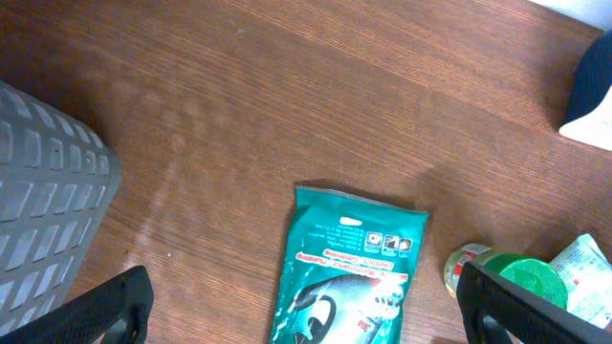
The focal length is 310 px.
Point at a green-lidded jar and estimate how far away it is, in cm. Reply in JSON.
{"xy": [521, 268], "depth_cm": 25.6}
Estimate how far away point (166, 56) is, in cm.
34.4
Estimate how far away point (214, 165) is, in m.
0.34
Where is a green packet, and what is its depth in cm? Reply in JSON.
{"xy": [356, 235], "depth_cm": 31.2}
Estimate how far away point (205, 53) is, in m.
0.35
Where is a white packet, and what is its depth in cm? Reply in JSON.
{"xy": [580, 264], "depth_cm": 31.9}
